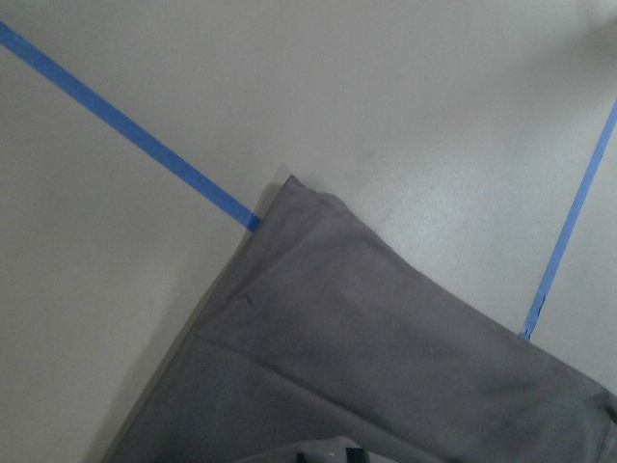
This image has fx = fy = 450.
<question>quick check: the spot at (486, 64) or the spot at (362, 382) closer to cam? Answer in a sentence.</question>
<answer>For the spot at (486, 64) versus the spot at (362, 382), closer to the camera is the spot at (362, 382).</answer>
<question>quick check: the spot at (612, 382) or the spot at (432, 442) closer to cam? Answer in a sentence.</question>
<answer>For the spot at (612, 382) versus the spot at (432, 442), closer to the camera is the spot at (432, 442).</answer>
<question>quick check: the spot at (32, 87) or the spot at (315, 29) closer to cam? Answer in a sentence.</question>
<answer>For the spot at (32, 87) versus the spot at (315, 29), closer to the camera is the spot at (32, 87).</answer>
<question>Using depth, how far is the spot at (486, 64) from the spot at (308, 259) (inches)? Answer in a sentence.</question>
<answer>In the real scene, the spot at (486, 64) and the spot at (308, 259) are separated by 8.8 inches, point to point.</answer>
